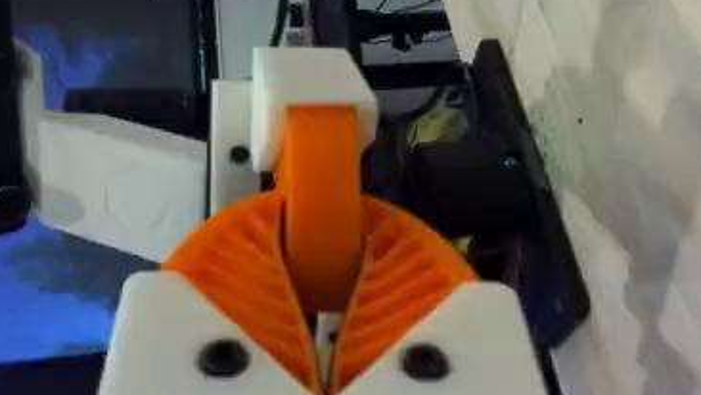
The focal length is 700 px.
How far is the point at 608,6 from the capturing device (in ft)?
1.115

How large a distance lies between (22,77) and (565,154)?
0.282 metres

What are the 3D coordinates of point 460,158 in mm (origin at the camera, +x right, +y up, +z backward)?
(65, 24, -424)

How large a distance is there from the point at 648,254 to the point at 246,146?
0.192 m

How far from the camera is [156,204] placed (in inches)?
11.65

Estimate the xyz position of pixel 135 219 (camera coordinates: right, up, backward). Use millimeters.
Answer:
(-94, -10, -301)

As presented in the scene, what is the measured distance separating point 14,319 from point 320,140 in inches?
84.77

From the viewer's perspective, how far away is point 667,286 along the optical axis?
31.6 cm

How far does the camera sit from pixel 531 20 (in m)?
0.423

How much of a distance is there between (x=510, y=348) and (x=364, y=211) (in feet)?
0.163

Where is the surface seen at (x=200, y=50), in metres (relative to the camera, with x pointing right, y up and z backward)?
(-0.547, 0.533, -2.503)

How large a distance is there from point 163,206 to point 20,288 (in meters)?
2.035

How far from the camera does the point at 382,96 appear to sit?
2434mm

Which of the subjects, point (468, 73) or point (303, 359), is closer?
point (303, 359)

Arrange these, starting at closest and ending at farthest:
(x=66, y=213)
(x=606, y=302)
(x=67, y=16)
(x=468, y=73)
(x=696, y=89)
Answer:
(x=696, y=89), (x=66, y=213), (x=606, y=302), (x=468, y=73), (x=67, y=16)

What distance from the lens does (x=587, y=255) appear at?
1.264 feet

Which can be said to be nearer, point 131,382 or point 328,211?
point 131,382

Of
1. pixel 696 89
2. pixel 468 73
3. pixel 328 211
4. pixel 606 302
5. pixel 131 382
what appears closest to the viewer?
pixel 131 382

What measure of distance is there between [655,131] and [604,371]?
13.6 centimetres

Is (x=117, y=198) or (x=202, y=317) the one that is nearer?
(x=202, y=317)

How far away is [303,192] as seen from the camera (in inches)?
6.78

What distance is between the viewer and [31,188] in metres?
0.312

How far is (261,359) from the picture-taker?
139 millimetres
